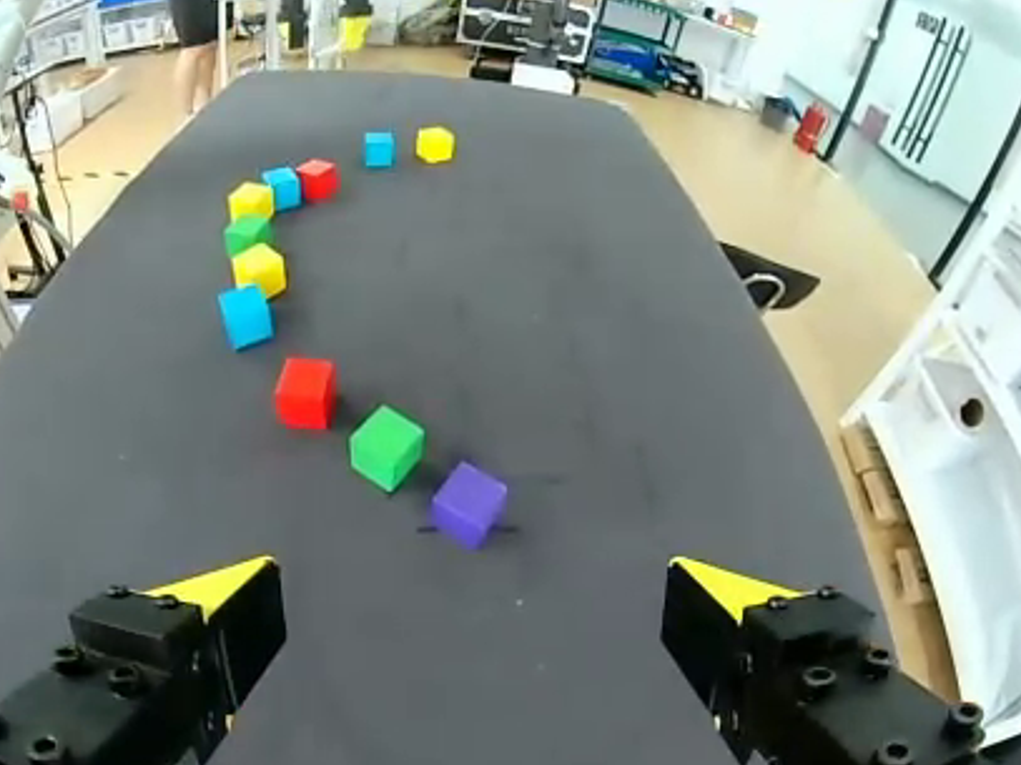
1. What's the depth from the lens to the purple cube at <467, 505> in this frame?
0.263 meters.
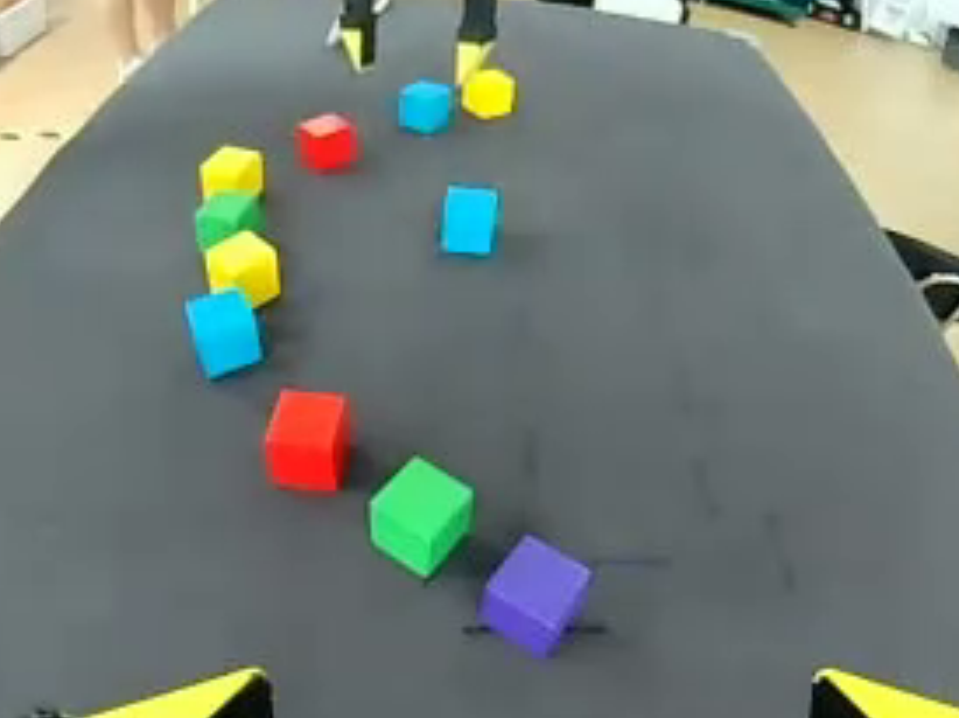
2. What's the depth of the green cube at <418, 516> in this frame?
0.277 meters.
